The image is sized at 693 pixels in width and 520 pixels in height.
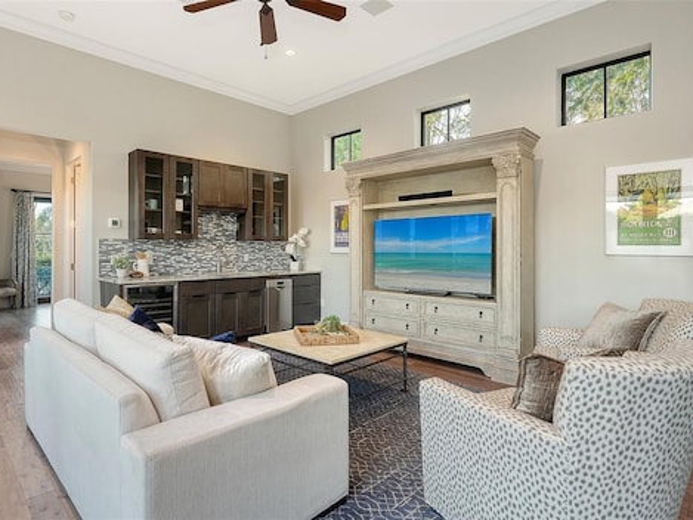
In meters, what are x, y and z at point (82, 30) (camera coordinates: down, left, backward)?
(-2.37, 2.73, -4.08)

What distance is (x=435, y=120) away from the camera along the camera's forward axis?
5167 mm

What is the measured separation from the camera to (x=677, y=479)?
158 centimetres

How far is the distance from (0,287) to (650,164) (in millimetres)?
10070

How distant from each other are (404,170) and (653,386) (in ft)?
11.8

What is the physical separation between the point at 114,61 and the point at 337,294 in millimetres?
4042

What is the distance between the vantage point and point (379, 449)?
101 inches

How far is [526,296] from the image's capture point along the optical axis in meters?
4.10

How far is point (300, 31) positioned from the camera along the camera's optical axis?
4.27 m

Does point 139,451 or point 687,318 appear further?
point 687,318

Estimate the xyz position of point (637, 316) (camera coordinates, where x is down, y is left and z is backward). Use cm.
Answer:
(36, -180, -279)

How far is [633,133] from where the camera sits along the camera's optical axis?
3743 mm

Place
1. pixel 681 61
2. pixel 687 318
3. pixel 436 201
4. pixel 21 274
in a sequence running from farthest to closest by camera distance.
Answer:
pixel 21 274
pixel 436 201
pixel 681 61
pixel 687 318

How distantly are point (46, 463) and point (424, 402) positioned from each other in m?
2.12

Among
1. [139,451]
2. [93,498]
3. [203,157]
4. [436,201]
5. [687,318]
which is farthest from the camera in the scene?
[203,157]

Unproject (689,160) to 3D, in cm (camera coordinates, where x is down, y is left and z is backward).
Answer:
(-77, -263, -349)

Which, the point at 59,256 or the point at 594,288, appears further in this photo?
the point at 59,256

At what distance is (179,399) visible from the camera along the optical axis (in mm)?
1530

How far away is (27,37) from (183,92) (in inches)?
68.1

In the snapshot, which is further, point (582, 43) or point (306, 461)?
point (582, 43)

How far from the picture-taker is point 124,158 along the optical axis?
15.6 ft

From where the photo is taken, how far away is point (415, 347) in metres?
4.68

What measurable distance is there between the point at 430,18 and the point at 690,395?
389cm
